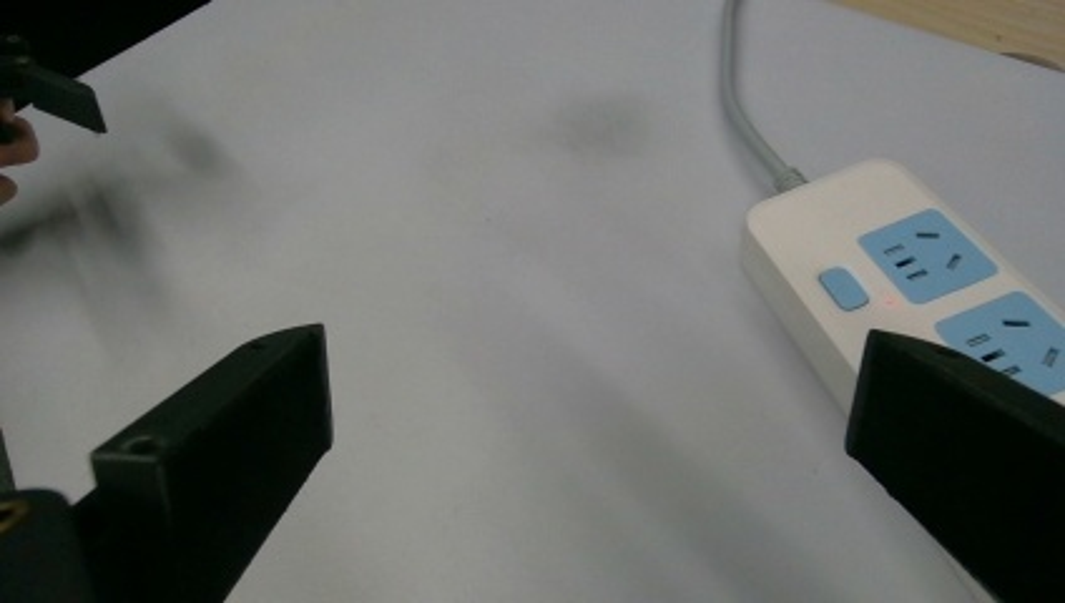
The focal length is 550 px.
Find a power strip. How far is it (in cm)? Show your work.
Pixel: (867, 260)
Edge pixels: (831, 389), (974, 233)
Size in pixels = sqrt((974 - 831)^2 + (389 - 233)^2) = 212 px
Actual size: about 7.9 cm
Depth = focal length * actual size / size in pixels = 550 * 7.9 / 212 = 20.5 cm
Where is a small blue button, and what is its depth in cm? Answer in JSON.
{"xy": [837, 280], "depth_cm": 20.3}
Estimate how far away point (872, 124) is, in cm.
27.2
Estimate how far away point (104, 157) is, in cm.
39.8
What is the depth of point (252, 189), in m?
0.343
